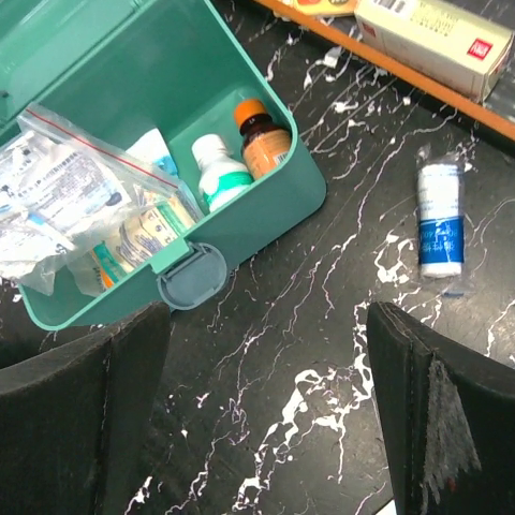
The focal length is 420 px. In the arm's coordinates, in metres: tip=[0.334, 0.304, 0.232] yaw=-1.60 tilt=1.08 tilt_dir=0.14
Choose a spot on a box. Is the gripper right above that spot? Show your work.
Box: pixel (453, 45)
Going straight down, the gripper lands at: (351, 324)
Error right in the picture ~ 0.086 m
Error up in the picture ~ 0.188 m
Picture right, in the arm's axes = (cos(yaw), sin(yaw)) = (cos(-1.60), sin(-1.60)) = (-0.029, -1.000)
Picture up, in the arm's axes = (-sin(yaw), cos(yaw)) = (1.000, -0.029)
Move = error right * picture right + error up * picture up = 0.086 * (-0.029, -1.000) + 0.188 * (1.000, -0.029) = (0.186, -0.091) m
Goal = tip + move = (0.334, 0.304) + (0.186, -0.091) = (0.520, 0.213) m
Length of the move = sqrt(0.186**2 + (-0.091)**2) = 0.207 m
Lined up (within 0.02 m)? 0.207 >= 0.02, so no
